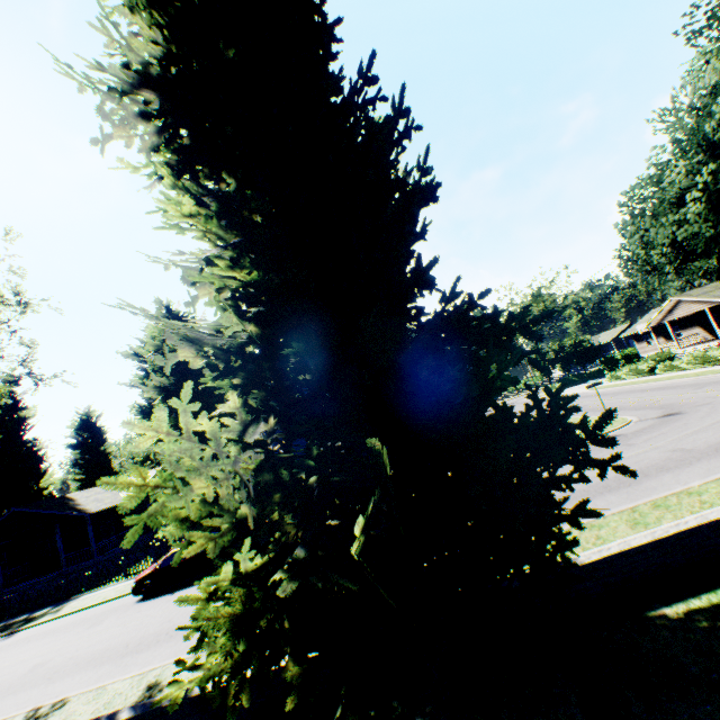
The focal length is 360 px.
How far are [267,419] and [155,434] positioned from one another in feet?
6.68

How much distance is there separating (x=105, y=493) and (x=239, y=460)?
38.3 metres

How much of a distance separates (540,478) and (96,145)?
8.87 metres

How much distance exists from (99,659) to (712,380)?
3394 cm

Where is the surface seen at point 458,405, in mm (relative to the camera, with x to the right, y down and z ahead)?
(1110, 514, 4059)

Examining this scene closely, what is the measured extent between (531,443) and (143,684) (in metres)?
11.4

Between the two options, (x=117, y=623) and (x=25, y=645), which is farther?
(x=25, y=645)

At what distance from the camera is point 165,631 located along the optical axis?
11.9 m

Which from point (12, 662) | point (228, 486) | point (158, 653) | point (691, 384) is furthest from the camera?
point (691, 384)

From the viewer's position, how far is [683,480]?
10.4m

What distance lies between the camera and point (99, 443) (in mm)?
47312

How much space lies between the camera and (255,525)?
4578 mm

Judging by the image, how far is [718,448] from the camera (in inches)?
469

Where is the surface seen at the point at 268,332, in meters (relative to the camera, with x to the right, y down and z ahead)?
(-1.38, -0.41, 5.41)

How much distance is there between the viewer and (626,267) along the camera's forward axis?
1353 inches

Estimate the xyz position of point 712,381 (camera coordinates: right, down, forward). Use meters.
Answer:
(22.21, 1.38, 22.67)

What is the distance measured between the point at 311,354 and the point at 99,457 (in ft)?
180

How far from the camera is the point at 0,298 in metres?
15.2

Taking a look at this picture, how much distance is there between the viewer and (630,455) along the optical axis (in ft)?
46.2

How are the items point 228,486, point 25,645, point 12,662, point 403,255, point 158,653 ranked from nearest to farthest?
point 228,486
point 403,255
point 158,653
point 12,662
point 25,645

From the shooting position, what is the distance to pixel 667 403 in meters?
20.9

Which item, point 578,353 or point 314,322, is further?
point 578,353

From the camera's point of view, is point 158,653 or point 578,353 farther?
point 578,353
